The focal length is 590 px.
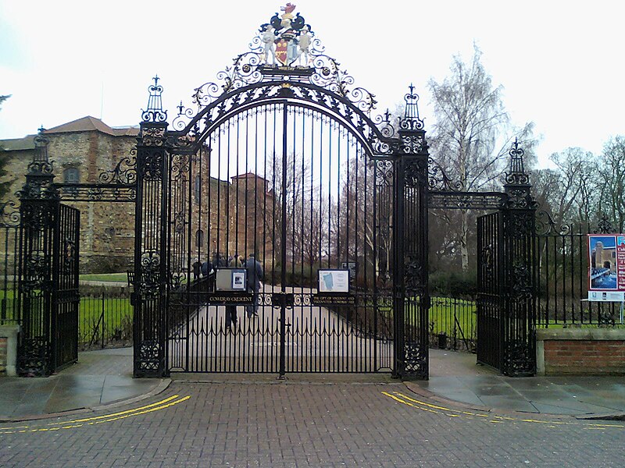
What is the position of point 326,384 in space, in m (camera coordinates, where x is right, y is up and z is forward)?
(0.23, -2.50, 9.78)

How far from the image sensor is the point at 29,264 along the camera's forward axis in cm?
994

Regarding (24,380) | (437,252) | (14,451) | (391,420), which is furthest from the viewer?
(437,252)

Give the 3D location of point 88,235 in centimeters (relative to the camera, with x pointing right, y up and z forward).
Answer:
(-1592, -14, 4212)

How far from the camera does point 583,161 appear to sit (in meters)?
48.0

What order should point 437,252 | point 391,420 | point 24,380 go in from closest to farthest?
point 391,420
point 24,380
point 437,252

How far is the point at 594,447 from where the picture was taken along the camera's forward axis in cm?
652

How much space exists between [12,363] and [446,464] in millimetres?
7414

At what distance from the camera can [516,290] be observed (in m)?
10.2

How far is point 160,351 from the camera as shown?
10.0 m

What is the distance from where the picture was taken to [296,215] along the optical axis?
14.1 metres

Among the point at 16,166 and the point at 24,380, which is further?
the point at 16,166

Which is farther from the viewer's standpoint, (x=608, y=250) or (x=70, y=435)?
(x=608, y=250)

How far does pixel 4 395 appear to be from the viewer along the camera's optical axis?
8.55 meters

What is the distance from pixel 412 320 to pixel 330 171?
2964 millimetres

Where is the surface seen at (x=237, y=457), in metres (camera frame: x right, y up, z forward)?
(-0.77, -2.30, 6.08)

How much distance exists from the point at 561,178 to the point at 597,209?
21.5 feet

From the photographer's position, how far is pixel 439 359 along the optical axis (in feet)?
40.6

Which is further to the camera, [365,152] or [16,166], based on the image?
[16,166]

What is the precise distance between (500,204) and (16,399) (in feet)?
27.2

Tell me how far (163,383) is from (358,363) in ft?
13.0

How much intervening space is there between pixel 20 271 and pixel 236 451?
5.84 meters

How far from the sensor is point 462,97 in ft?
104
